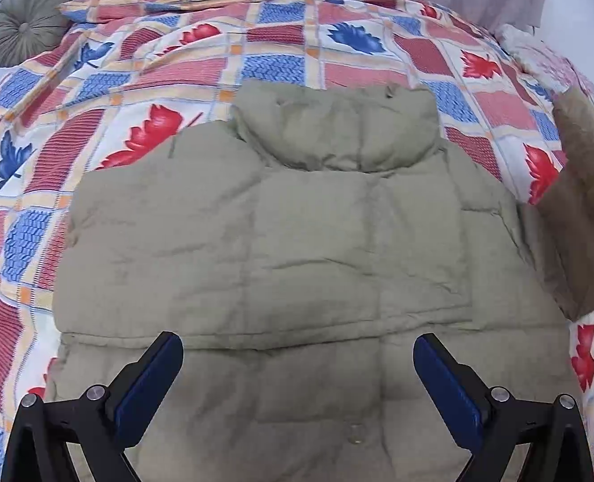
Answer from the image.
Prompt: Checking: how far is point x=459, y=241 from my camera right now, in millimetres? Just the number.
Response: 235

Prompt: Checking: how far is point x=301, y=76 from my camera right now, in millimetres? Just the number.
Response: 366

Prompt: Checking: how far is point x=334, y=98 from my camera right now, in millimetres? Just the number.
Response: 277

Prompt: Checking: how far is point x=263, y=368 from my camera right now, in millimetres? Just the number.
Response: 179

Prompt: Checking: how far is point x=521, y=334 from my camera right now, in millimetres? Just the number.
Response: 188

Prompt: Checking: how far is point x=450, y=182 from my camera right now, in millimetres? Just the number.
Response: 257

